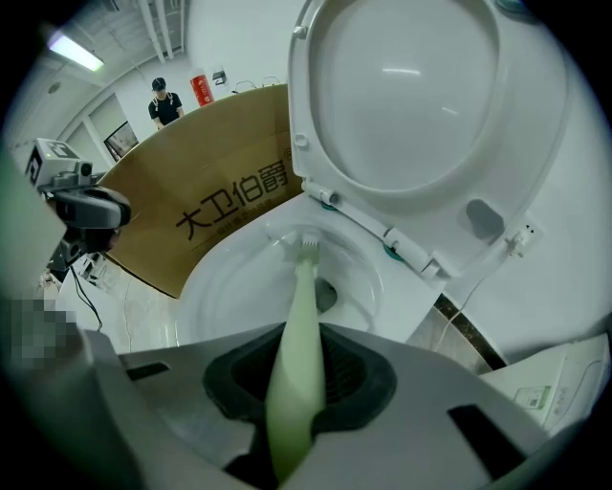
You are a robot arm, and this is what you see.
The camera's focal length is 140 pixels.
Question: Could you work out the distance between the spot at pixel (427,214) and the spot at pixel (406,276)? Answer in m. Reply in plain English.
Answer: ~0.100 m

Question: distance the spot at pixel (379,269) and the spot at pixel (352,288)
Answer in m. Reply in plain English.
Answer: 0.105 m

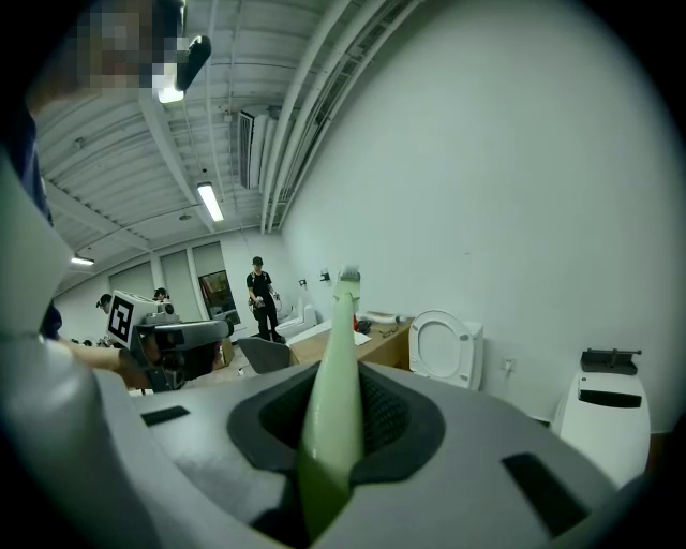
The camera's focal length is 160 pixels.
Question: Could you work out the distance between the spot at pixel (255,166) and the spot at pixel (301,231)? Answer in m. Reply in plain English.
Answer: ~1.179 m

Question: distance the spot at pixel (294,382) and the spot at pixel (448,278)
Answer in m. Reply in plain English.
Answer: 0.966 m

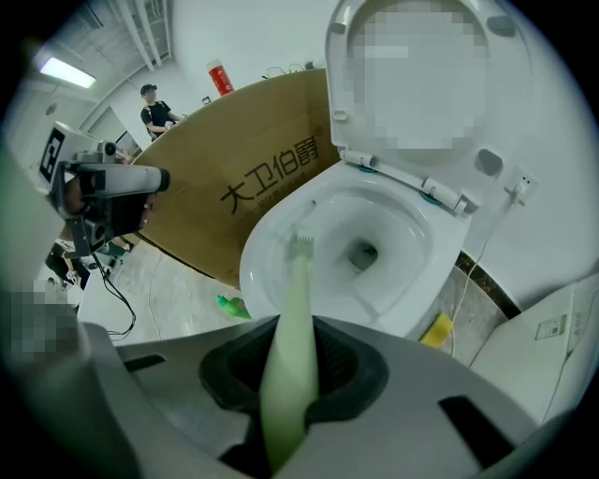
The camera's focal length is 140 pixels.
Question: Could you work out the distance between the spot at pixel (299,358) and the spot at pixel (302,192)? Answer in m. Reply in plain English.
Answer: ~0.338 m

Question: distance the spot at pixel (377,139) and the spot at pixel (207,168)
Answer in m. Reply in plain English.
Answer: 0.386 m

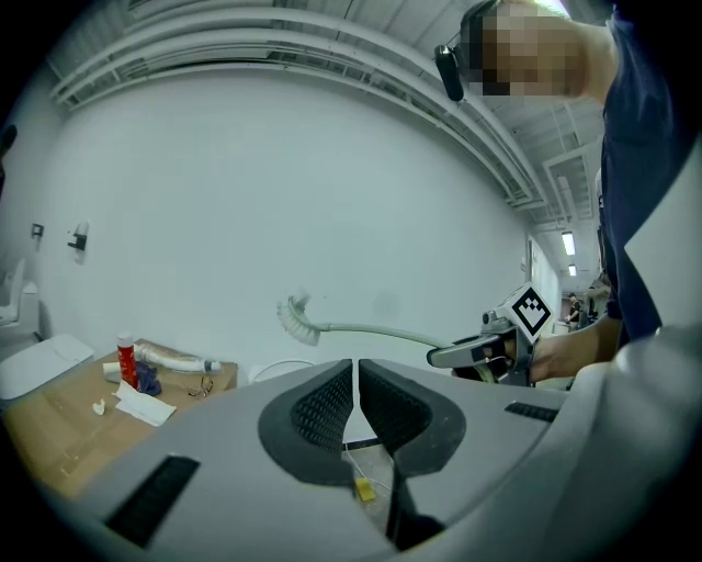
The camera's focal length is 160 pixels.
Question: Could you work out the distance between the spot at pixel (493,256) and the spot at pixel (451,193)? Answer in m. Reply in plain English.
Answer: ~0.780 m

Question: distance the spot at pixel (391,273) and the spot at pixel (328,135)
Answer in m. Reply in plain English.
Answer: 0.905 m

